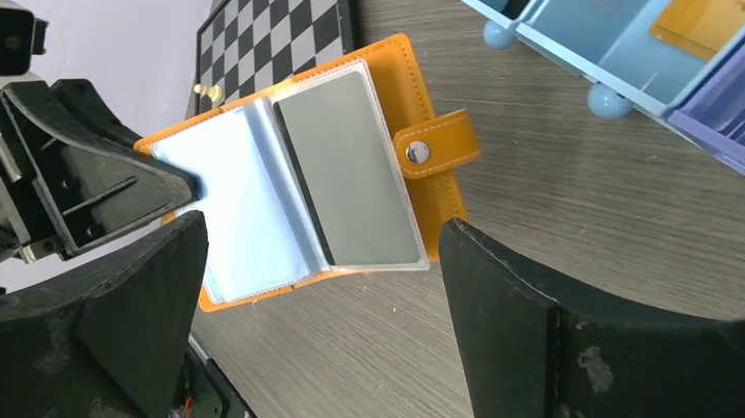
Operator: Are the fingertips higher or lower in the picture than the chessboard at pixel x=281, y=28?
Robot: Lower.
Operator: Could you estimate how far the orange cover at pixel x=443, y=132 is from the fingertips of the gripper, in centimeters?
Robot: 6.8 centimeters.
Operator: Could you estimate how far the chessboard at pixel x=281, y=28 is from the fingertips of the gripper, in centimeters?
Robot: 37.6 centimeters.
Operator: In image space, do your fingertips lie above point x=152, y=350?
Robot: Yes.
